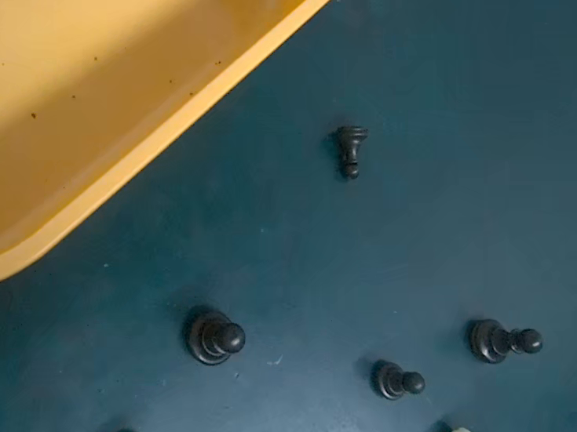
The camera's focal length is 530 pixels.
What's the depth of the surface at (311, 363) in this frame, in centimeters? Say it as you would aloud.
Twenty-four centimetres
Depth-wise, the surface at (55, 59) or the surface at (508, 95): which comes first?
The surface at (55, 59)
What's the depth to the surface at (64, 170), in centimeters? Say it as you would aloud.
Twenty centimetres
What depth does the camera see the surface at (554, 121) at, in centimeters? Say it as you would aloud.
Thirty-five centimetres
